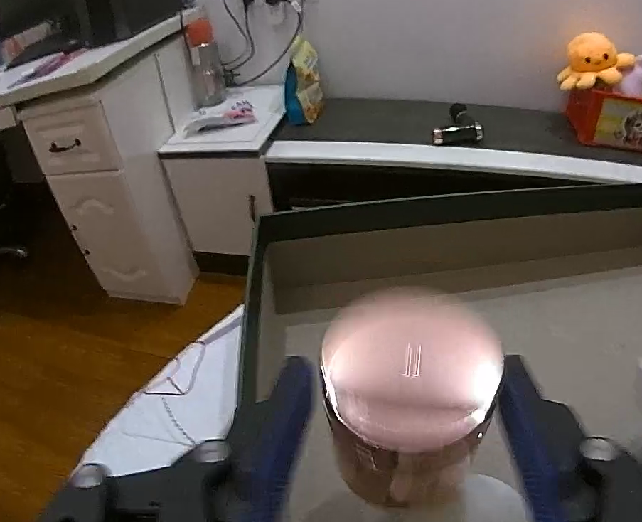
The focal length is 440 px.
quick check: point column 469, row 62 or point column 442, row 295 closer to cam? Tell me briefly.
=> It looks like point column 442, row 295 is nearer.
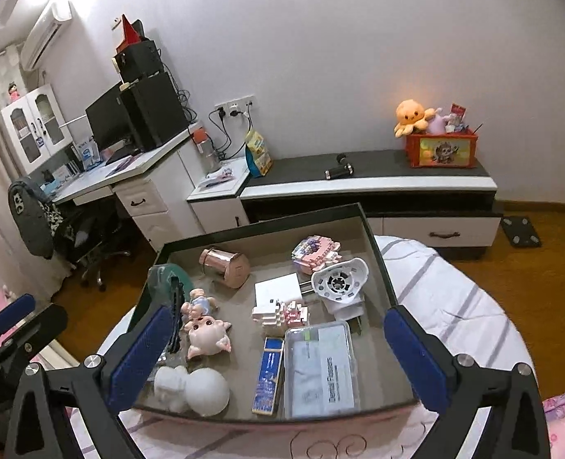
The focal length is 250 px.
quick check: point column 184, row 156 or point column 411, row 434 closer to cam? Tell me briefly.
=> It looks like point column 411, row 434 is nearer.
